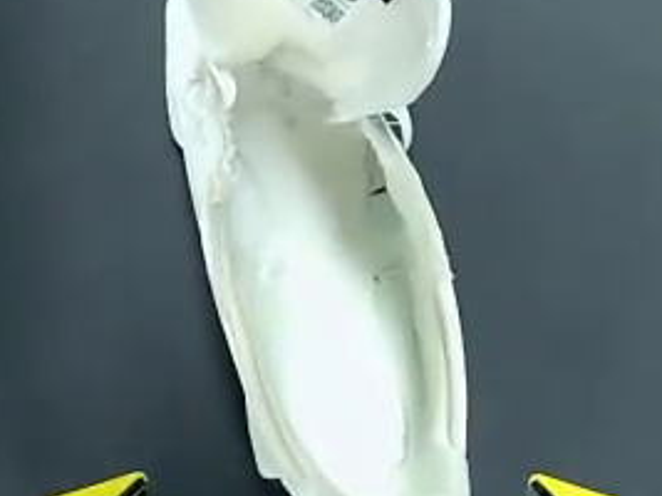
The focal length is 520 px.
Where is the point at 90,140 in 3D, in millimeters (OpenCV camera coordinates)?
(-128, -60, 255)

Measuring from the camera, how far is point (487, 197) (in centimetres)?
26.1

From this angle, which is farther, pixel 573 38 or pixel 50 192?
pixel 573 38

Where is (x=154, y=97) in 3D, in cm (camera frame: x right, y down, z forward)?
(-9.3, -8.1, 26.0)

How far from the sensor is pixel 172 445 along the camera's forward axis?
0.233 metres

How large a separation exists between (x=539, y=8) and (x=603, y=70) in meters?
0.055

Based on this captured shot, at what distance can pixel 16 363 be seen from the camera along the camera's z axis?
23.4cm

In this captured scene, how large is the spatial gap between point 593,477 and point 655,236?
5.64 inches

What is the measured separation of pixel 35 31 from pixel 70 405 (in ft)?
0.728

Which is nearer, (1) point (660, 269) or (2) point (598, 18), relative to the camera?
(1) point (660, 269)

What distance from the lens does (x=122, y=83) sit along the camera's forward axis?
10.26 inches

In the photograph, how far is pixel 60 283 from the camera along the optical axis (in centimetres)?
24.2

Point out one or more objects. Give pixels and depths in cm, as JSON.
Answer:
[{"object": "white shoe", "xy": [331, 306], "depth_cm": 21.2}]

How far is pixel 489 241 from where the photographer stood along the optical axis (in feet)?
0.844

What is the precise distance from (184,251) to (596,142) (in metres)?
0.234

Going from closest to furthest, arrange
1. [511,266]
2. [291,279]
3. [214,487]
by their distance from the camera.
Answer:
[291,279] → [214,487] → [511,266]

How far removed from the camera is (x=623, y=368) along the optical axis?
0.251 metres

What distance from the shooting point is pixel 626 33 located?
11.24 inches
